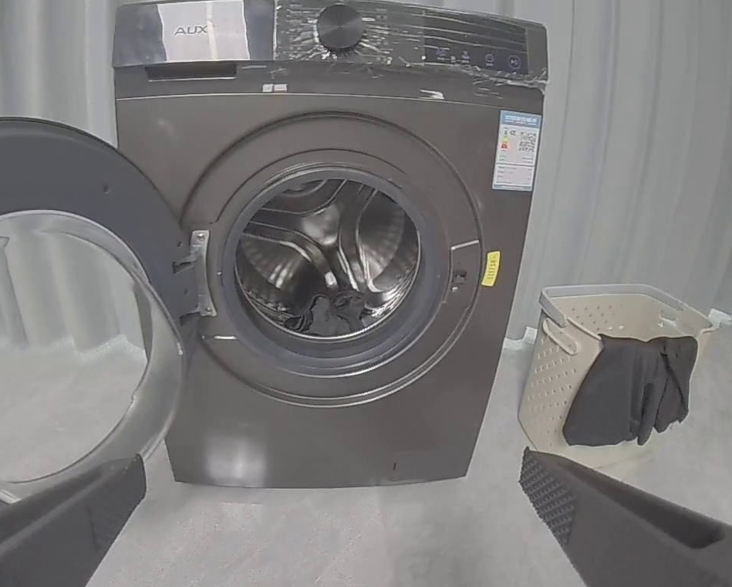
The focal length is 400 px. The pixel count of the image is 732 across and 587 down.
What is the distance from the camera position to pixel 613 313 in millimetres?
967

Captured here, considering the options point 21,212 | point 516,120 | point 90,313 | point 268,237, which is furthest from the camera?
point 90,313

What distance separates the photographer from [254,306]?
0.672m

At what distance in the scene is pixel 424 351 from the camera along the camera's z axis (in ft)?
2.155

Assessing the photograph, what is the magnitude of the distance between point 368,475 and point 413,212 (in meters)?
0.514

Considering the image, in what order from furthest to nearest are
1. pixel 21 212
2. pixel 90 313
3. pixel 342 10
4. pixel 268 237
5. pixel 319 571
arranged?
pixel 90 313 > pixel 268 237 > pixel 319 571 > pixel 342 10 > pixel 21 212

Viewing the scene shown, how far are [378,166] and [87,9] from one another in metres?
0.910

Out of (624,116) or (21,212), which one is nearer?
(21,212)

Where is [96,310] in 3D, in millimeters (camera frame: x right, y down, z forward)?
(-801, 63, 1044)

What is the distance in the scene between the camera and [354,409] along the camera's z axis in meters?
0.682

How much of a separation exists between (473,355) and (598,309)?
0.501m

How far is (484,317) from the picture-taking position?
2.110ft

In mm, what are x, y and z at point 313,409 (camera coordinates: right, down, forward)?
(-87, 199, 671)

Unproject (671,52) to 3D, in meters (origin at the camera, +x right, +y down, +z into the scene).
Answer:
(1.085, -0.795, 1.060)

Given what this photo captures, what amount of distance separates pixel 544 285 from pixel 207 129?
121.2cm

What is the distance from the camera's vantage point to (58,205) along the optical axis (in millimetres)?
312

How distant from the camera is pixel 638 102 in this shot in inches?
43.38

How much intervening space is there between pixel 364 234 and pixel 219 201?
0.403m

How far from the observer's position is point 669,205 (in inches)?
49.73

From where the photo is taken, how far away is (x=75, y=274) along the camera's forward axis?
3.215ft

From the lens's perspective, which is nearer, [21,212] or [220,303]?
[21,212]

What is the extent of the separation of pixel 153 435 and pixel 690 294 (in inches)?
77.41
